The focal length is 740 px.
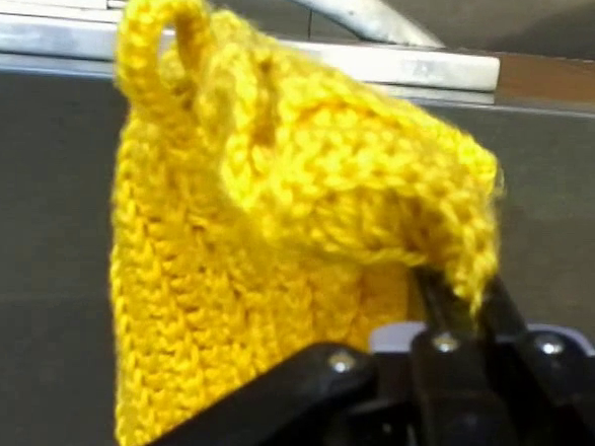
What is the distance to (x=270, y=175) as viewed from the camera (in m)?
0.157

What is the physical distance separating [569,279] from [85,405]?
0.709 ft

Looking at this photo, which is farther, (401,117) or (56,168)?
(56,168)

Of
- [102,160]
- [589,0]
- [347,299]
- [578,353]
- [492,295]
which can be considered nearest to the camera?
[578,353]

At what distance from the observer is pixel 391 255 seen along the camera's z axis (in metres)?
0.158

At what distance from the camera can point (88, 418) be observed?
0.325 m

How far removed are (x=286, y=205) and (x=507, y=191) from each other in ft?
0.580

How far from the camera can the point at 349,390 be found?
4.45 inches

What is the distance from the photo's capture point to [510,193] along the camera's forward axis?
30.5 centimetres

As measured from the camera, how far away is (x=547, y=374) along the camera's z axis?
0.119m

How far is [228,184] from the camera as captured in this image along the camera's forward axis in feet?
0.521

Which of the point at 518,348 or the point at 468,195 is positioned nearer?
the point at 518,348

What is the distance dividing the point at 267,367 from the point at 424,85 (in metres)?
0.188

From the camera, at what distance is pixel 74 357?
31.5 cm

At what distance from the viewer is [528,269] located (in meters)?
0.316

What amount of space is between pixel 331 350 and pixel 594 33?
1.180 meters

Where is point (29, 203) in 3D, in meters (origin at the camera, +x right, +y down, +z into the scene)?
(-0.104, -0.008, 0.294)

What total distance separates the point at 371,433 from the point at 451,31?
1090 millimetres

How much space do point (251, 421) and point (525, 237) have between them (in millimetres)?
232

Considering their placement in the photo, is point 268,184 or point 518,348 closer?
point 518,348

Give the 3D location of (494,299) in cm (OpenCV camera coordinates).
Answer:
(4.0, 1.6, 15.0)

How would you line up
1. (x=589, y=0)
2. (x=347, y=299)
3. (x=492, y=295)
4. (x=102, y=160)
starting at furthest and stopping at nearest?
(x=589, y=0)
(x=102, y=160)
(x=347, y=299)
(x=492, y=295)

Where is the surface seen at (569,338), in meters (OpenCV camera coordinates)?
(0.048, 0.020, 0.129)
